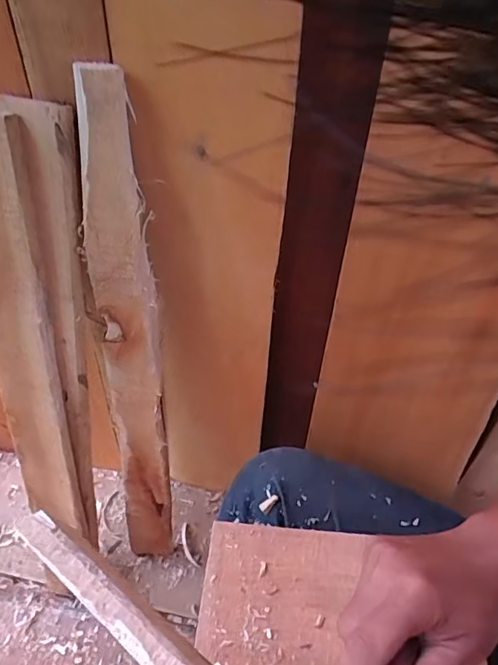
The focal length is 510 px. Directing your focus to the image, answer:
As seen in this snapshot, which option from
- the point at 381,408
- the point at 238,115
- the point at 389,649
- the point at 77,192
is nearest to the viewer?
the point at 389,649

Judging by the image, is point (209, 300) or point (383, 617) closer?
point (383, 617)

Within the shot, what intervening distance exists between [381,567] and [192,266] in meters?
0.269

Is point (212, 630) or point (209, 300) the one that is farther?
point (209, 300)

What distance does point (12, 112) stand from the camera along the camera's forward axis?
0.347 m

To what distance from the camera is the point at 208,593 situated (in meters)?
0.386

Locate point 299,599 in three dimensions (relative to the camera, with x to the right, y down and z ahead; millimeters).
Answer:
(38, 202, 385)

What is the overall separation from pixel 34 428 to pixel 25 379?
0.174 ft

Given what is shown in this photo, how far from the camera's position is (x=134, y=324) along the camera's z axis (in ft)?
1.387

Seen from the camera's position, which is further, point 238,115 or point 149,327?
point 149,327

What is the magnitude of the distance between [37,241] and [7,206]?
0.101 ft

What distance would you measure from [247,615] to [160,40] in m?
0.419

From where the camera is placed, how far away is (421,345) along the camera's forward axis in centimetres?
46.3

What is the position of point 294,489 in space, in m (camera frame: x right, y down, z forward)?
(0.041, 0.142, 0.460)

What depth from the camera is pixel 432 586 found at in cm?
27.2

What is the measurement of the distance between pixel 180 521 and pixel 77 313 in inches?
13.91

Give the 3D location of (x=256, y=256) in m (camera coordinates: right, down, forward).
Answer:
(0.006, -0.062, 0.413)

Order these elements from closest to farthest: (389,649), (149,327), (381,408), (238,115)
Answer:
(389,649) → (238,115) → (149,327) → (381,408)

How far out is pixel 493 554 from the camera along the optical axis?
310mm

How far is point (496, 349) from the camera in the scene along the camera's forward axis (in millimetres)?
450

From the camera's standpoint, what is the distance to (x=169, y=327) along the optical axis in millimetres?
494

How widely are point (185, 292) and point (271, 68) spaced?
210mm

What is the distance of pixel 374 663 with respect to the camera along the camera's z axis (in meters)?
0.259
